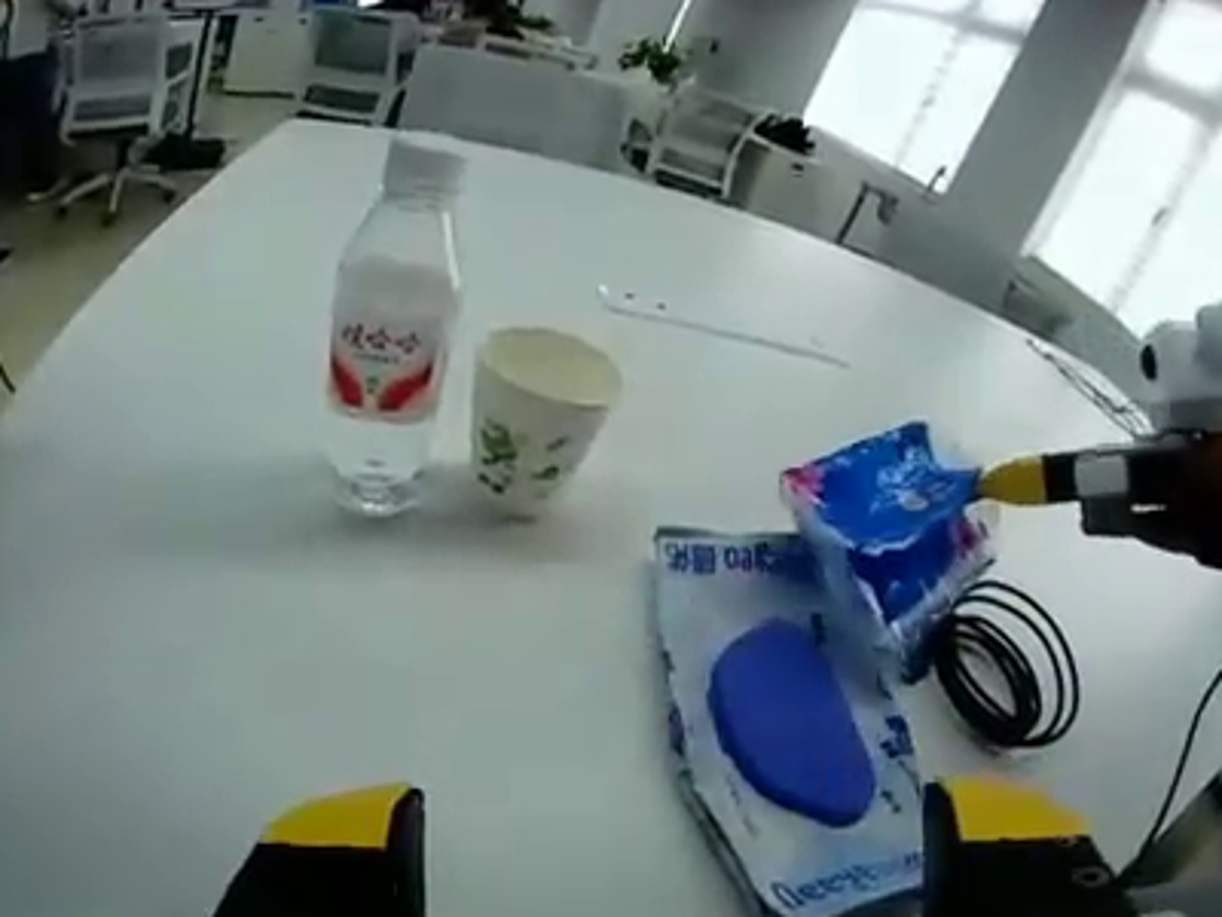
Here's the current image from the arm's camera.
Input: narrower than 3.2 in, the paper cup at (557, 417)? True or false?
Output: True.
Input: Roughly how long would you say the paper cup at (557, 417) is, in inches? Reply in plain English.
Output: The longest measurement of the paper cup at (557, 417) is around 3.7 in.
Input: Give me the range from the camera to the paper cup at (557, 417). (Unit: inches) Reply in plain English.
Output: Measured from the camera, the paper cup at (557, 417) is 11.2 in away.
